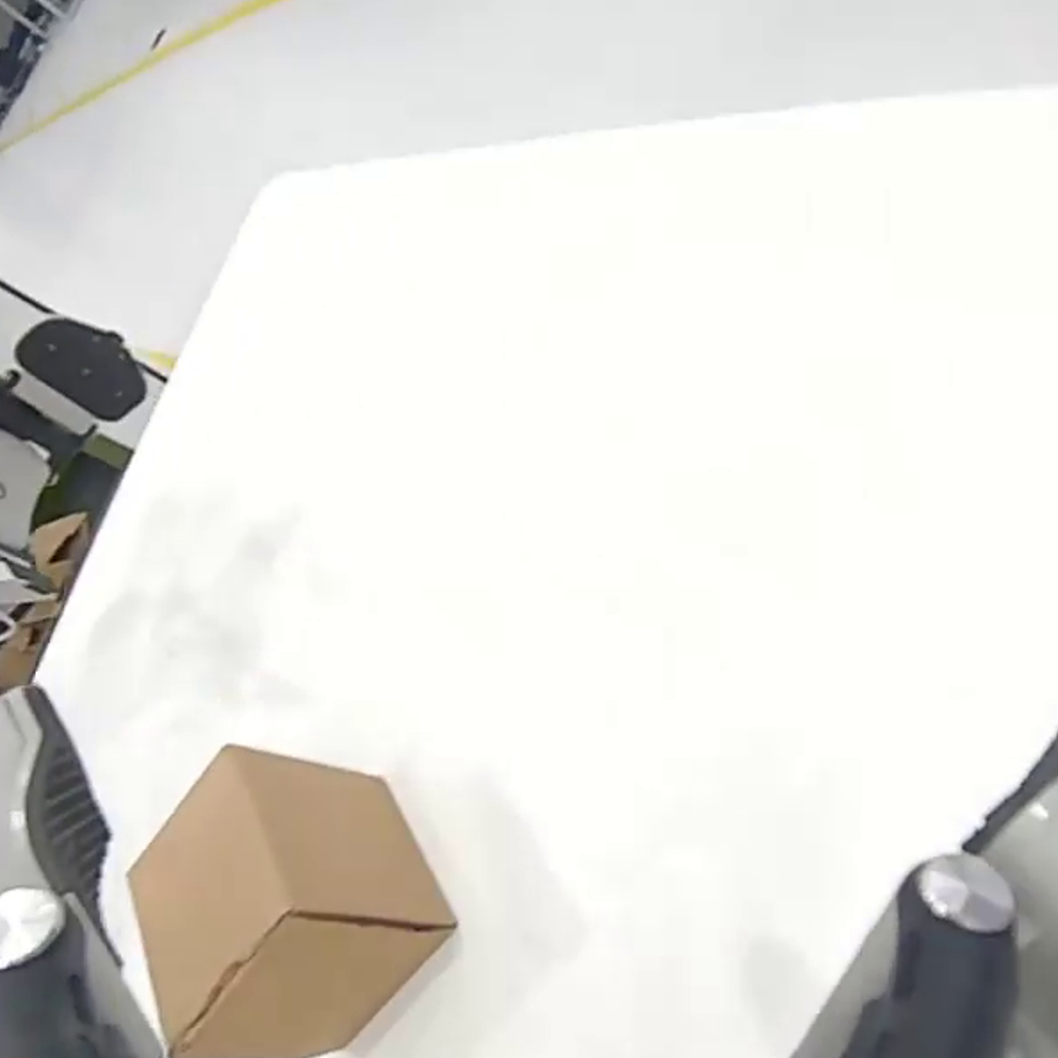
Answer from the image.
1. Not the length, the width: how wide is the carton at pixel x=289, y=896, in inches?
4.5 in
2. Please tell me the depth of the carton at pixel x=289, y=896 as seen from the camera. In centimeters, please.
27.9 cm
